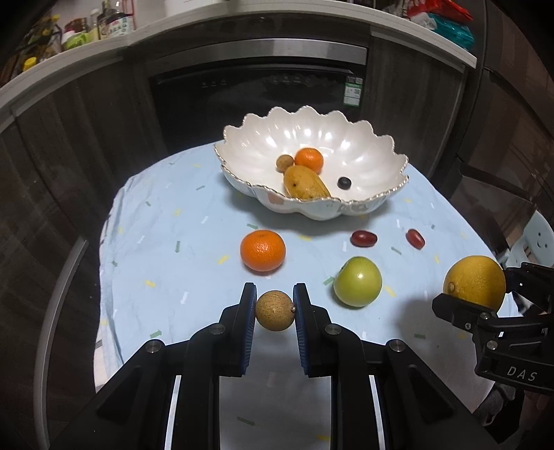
The depth of the small round brown fruit @ column 274, row 311 is 4.1 inches.
In terms of distance to the camera, between the white scalloped bowl @ column 367, row 145 and point column 275, row 395 the larger belongs to the white scalloped bowl @ column 367, row 145.
Of point column 324, row 387 and the light blue speckled cloth @ column 156, row 242, nearest the camera position is point column 324, row 387.
Of the green apple @ column 357, row 286 and point column 147, row 183, the shallower in depth is the green apple @ column 357, row 286.
